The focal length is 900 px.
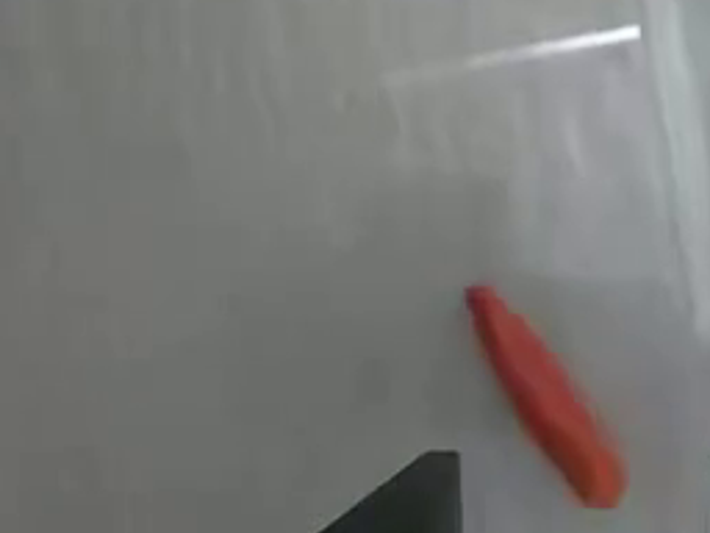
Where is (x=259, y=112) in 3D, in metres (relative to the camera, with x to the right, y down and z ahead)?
(-0.020, -0.033, 0.204)

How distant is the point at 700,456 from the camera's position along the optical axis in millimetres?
196

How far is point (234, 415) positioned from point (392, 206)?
0.192 ft

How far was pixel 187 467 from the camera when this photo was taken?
208 millimetres

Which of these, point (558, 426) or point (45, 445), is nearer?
point (558, 426)

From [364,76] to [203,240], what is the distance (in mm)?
50

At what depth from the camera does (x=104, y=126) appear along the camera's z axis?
207 mm

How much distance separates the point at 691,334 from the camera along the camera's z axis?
0.20m

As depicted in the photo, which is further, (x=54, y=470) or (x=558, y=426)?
(x=54, y=470)

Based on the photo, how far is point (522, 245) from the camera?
199mm

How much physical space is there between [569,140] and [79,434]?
0.13 metres

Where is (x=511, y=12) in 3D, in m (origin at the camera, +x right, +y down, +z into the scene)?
(0.035, -0.056, 0.197)

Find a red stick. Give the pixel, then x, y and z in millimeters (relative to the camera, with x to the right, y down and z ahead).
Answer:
(542, 392), at (41, 27, 191)

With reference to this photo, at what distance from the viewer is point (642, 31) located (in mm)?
194

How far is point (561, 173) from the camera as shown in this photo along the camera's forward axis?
197 mm

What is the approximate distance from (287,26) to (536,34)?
0.05 m

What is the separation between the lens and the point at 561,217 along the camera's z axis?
7.78 inches
